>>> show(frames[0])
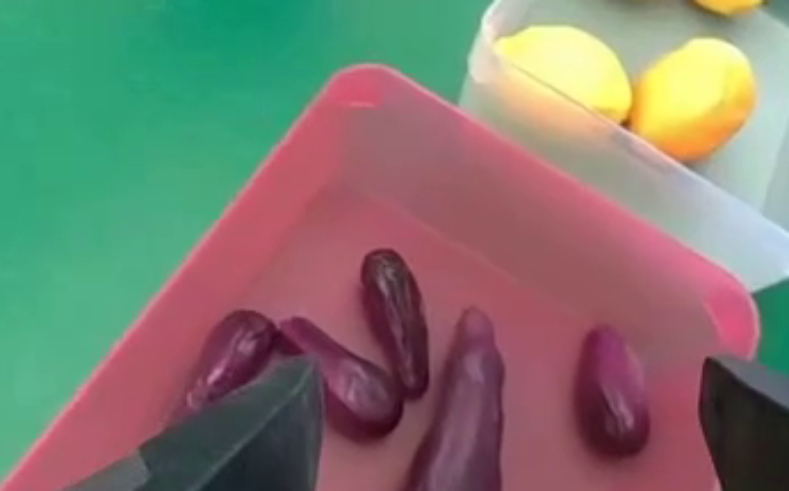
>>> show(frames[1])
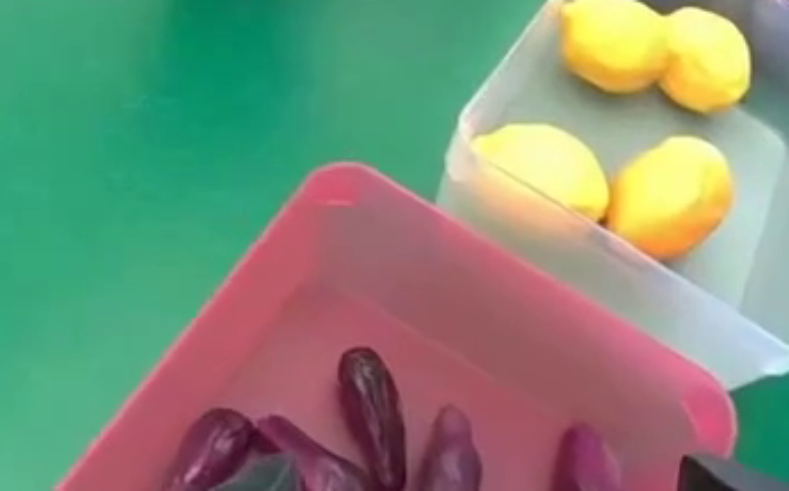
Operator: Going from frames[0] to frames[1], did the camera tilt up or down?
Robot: up
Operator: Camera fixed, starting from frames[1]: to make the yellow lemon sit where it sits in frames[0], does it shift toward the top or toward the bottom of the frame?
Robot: toward the top
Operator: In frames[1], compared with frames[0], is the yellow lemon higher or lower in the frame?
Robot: lower
